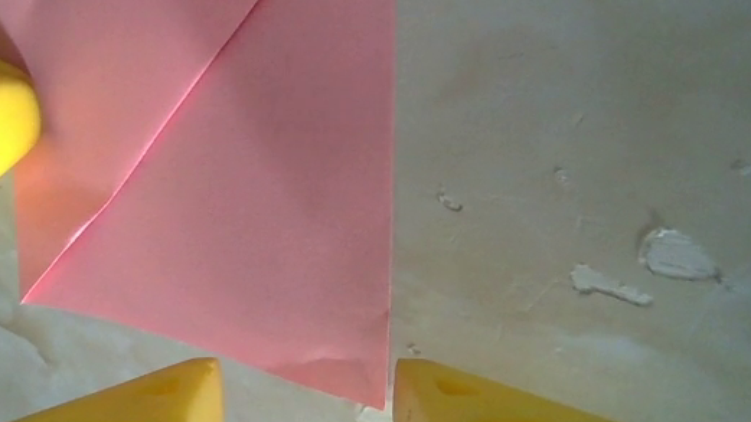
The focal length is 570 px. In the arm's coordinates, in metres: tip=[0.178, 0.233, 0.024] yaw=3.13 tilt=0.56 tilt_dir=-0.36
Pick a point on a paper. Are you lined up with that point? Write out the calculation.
Paper: pixel (195, 12)
Where the gripper would land: (351, 341)
Error right in the picture ≈ -0.032 m
Error up in the picture ≈ 0.061 m
Picture right, in the arm's axes = (cos(yaw), sin(yaw)) = (cos(3.13), sin(3.13)) = (-1.000, 0.012)
Picture up, in the arm's axes = (-sin(yaw), cos(yaw)) = (-0.012, -1.000)
Move = error right · picture right + error up · picture up = -0.032 · (-1.000, 0.012) + 0.061 · (-0.012, -1.000) = (0.031, -0.061) m
New position = tip + move = (0.178, 0.233) + (0.031, -0.061) = (0.209, 0.172) m
Distance to move = √(0.031² + (-0.061)²) = 0.068 m
Lined up (within 0.02 m)? 0.068 ≥ 0.02, so no
